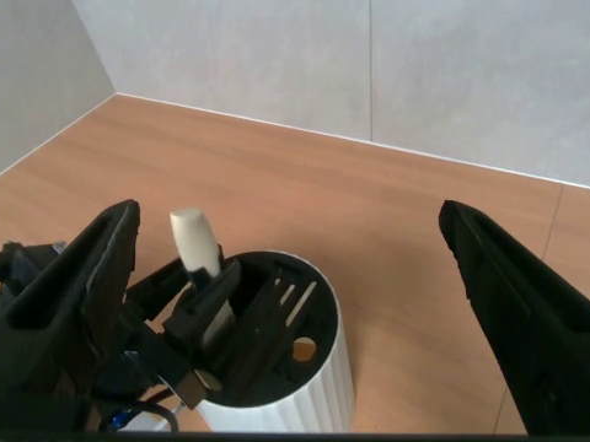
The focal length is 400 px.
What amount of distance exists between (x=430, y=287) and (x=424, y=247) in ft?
0.239

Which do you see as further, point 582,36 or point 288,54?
point 288,54

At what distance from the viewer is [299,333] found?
316mm

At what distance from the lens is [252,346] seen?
30.6 centimetres

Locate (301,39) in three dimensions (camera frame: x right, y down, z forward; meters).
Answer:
(0.011, -0.322, 0.714)

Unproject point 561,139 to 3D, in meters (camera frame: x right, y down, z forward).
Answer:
(0.392, -0.121, 0.626)

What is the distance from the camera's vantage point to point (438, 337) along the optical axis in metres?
0.514

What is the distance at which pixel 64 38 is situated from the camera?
37.43 inches

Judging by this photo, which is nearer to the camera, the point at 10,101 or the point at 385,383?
the point at 385,383

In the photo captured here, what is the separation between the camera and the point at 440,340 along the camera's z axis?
511 millimetres

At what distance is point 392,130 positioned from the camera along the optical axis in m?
0.762

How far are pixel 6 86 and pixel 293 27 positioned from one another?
0.686 metres

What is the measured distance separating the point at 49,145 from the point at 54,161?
0.079 m

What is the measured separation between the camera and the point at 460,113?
0.673m

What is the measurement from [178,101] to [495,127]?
2.407ft

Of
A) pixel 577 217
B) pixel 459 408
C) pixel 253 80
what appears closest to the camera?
pixel 459 408

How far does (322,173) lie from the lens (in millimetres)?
770

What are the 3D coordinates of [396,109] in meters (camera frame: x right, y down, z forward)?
(0.177, -0.197, 0.726)

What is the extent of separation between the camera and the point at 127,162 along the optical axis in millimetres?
907

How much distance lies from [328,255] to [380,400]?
22.6 centimetres

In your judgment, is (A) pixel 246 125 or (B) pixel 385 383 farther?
(A) pixel 246 125

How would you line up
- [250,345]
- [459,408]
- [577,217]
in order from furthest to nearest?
[577,217] > [459,408] > [250,345]

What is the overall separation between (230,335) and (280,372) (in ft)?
0.161
